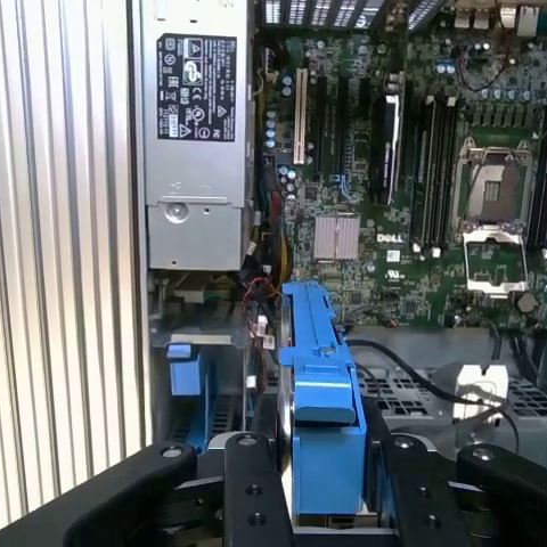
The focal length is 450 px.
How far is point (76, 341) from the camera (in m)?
0.492
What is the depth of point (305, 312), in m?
0.201
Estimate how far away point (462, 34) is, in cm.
41.5
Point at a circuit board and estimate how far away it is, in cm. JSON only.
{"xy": [407, 278], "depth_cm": 46.8}
